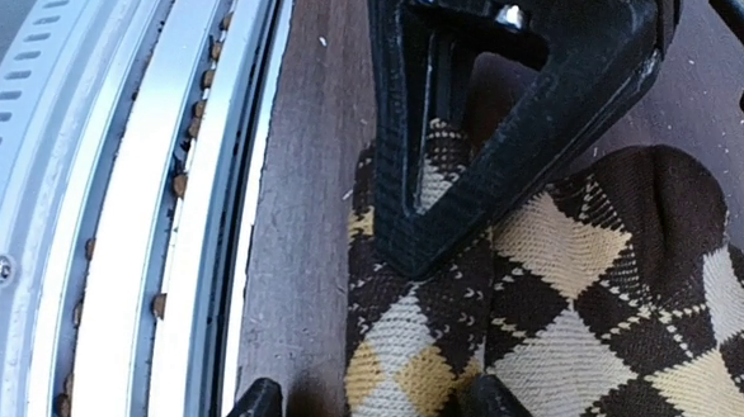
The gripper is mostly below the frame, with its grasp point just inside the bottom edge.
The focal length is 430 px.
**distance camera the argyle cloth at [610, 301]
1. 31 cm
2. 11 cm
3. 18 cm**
2. 11 cm

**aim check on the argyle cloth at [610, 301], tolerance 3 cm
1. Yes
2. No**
2. No

